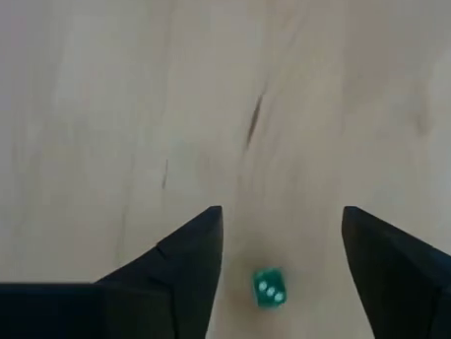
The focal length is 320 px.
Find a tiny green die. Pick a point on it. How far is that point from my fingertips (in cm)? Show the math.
Where the fingertips would meet: pixel (279, 220), depth ≈ 11.0 cm
Tiny green die: pixel (269, 287), depth ≈ 15.9 cm
Ahead = object depth − fingertip depth = 15.9 − 11.0 = 4.9 cm
Right of the fingertips ≈ -0.1 cm
Down from the fingertips ≈ 4.2 cm
Distance = √(ahead² + right² + down²) = √(4.9² + (-0.1)² + 4.2²) = 6.5 cm
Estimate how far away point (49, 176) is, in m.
0.15
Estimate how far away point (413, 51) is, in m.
0.21
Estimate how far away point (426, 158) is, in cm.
19.6
